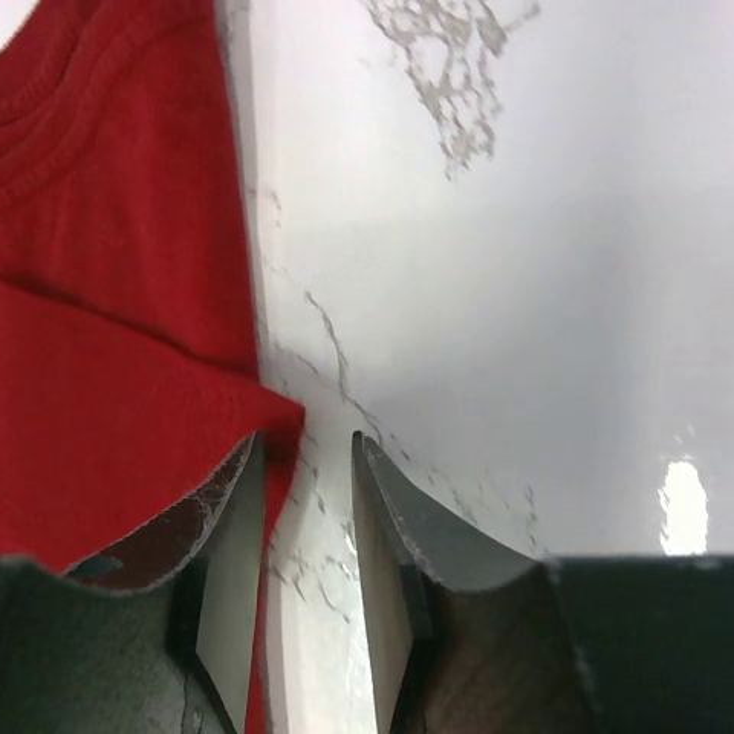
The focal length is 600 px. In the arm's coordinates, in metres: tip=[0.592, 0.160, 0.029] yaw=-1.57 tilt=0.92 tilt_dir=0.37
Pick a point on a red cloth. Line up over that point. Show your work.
Red cloth: at (45, 350)
Where the gripper would land: (325, 445)
Gap right in the picture ≈ -0.092 m
Gap up in the picture ≈ 0.025 m
Picture right, in the arm's axes = (cos(yaw), sin(yaw)) = (cos(-1.57), sin(-1.57)) = (0.001, -1.000)
Picture up, in the arm's axes = (-sin(yaw), cos(yaw)) = (1.000, 0.001)
Move = gap right · picture right + gap up · picture up = -0.092 · (0.001, -1.000) + 0.025 · (1.000, 0.001) = (0.025, 0.092) m
Goal = tip + move = (0.592, 0.160) + (0.025, 0.092) = (0.617, 0.252) m
Length of the move = √(0.025² + 0.092²) = 0.095 m
Lined up already (within 0.02 m)? 0.095 ≥ 0.02, so no
